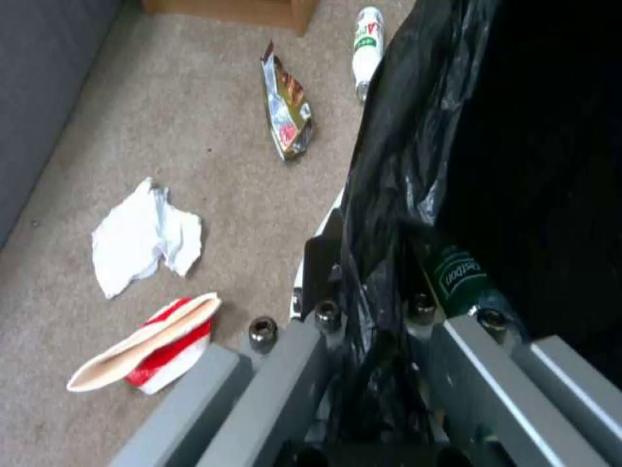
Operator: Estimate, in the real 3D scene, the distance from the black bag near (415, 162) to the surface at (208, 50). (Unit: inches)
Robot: Just about 24.9 inches.
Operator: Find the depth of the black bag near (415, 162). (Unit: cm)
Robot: Estimated at 11.9 centimeters.
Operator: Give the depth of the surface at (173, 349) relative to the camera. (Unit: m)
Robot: It's about 0.369 meters away.
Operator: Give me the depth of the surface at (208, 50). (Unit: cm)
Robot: Looks like 63.8 centimeters.
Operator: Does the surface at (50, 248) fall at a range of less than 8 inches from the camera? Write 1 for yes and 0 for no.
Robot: 0
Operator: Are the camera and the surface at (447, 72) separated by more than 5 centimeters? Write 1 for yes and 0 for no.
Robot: 1
